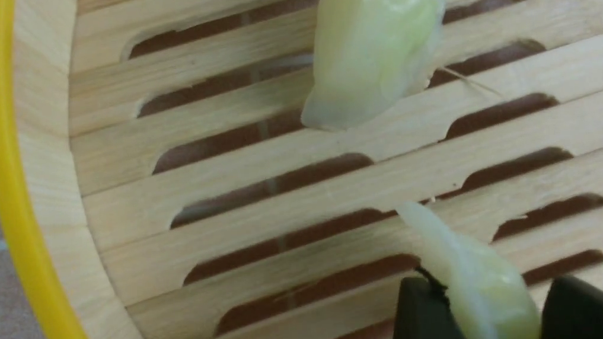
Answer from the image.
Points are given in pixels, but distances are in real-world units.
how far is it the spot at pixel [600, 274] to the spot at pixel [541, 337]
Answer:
41 mm.
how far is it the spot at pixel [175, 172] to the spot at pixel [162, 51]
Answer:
32 mm.
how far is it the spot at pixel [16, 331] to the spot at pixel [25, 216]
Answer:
82 mm.
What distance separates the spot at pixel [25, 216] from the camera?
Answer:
90 mm.
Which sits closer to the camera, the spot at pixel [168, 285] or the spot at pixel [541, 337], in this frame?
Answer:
The spot at pixel [541, 337].
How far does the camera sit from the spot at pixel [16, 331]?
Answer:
153 mm.
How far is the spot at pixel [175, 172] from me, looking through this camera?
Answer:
136 mm.
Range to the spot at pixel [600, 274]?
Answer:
141 mm.
